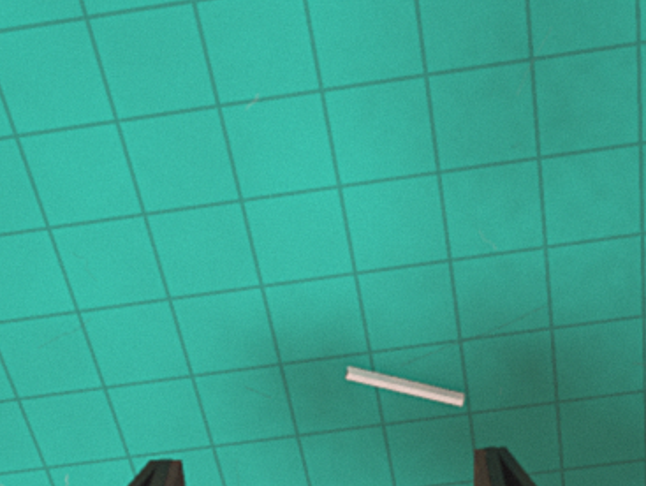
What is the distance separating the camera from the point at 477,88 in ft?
0.708

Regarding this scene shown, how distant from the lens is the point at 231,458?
272 millimetres

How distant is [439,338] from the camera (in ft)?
0.817

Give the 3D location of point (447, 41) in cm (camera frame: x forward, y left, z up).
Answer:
(21.1, -3.1, 4.9)

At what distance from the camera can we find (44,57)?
0.715 ft

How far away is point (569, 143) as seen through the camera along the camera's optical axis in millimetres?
221

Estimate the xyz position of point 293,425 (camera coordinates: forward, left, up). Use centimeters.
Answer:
(26.5, 0.9, -5.5)

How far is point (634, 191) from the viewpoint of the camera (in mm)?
226

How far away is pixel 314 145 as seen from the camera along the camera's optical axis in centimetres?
22.5

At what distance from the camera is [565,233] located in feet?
0.762

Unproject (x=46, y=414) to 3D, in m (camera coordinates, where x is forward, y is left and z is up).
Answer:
(0.267, 0.082, -0.051)

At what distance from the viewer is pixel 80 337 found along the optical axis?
25.4 centimetres
